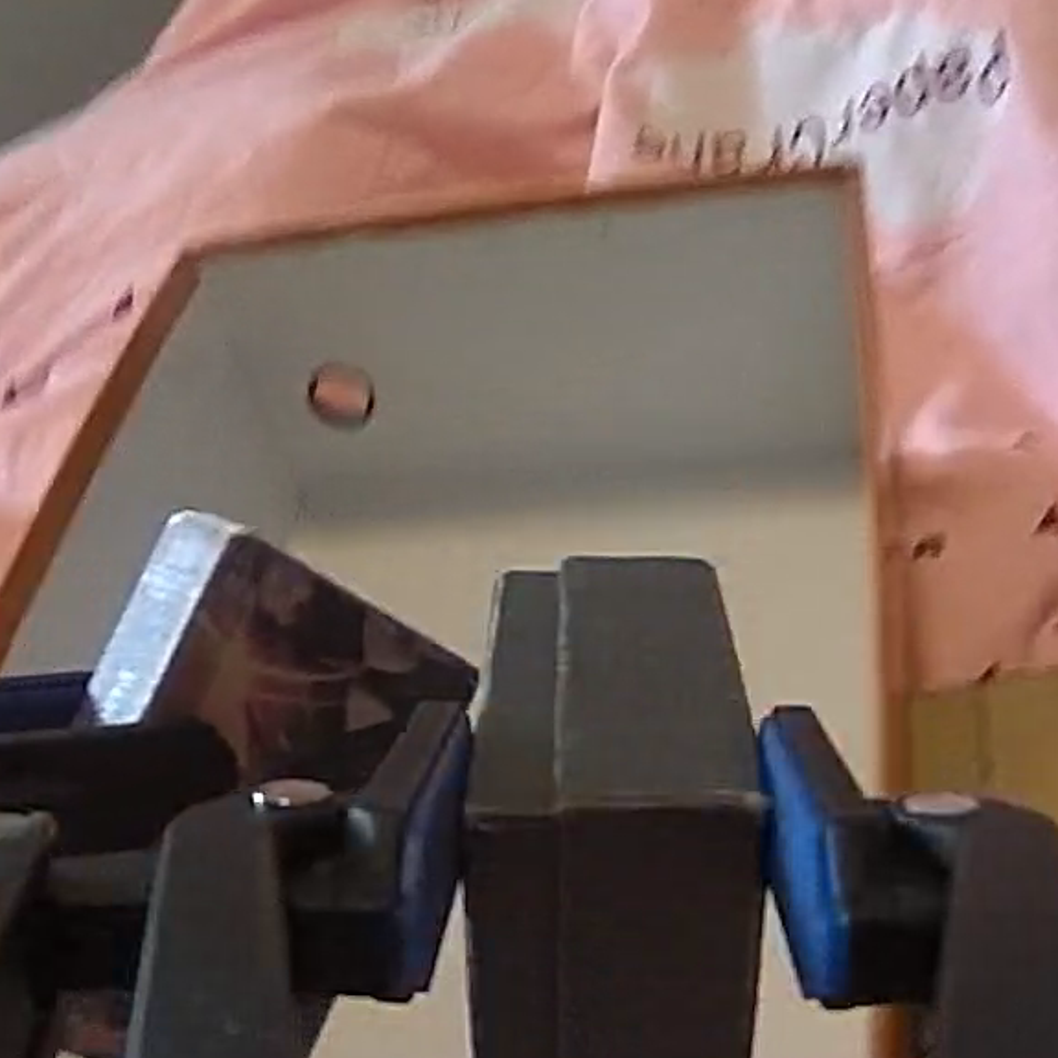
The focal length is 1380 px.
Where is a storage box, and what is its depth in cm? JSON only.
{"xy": [433, 405], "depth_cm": 47.2}
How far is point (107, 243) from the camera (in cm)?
61.4
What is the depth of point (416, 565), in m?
0.472
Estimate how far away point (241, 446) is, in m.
0.461
